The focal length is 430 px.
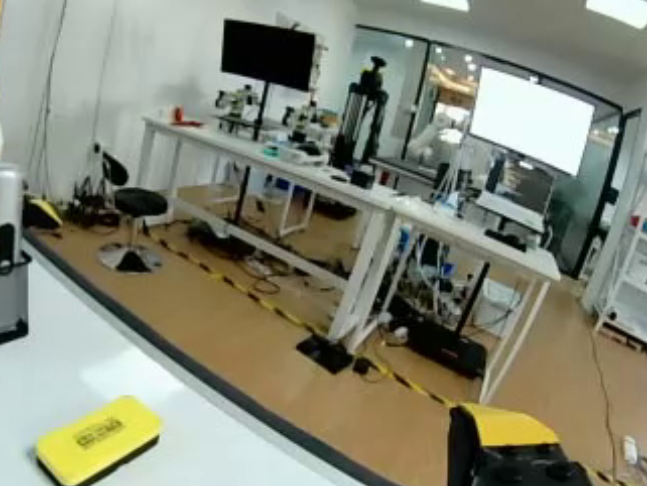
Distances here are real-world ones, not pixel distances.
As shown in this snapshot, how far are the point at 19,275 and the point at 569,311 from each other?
433.9cm

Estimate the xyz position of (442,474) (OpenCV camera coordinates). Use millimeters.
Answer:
(505, 862, 1413)

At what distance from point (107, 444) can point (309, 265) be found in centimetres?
216.6

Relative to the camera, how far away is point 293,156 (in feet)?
6.822

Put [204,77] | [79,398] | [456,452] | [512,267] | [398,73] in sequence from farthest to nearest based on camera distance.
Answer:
[398,73], [204,77], [512,267], [79,398], [456,452]

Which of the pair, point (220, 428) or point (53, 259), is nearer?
point (220, 428)

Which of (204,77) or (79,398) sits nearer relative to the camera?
(79,398)

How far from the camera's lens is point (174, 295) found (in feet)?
6.626

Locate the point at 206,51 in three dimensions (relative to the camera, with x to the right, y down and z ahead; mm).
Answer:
(-925, -1633, 3250)

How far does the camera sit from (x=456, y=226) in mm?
1802

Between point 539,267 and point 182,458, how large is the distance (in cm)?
162.8

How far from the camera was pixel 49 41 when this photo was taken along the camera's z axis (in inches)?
77.81

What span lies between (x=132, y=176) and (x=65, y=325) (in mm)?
2908

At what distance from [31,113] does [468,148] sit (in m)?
2.859

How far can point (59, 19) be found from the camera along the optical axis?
197.3 cm

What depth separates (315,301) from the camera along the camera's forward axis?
2.417m

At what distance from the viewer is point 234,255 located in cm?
267.3

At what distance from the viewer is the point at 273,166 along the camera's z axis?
1.971m

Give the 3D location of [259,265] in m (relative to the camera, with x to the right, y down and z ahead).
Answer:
(-0.402, 0.139, 2.643)

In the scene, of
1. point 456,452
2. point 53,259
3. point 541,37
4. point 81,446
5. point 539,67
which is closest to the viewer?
point 456,452

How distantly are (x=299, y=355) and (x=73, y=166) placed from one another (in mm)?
1991

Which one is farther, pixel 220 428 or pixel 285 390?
pixel 285 390

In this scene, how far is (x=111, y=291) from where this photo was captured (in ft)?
6.059
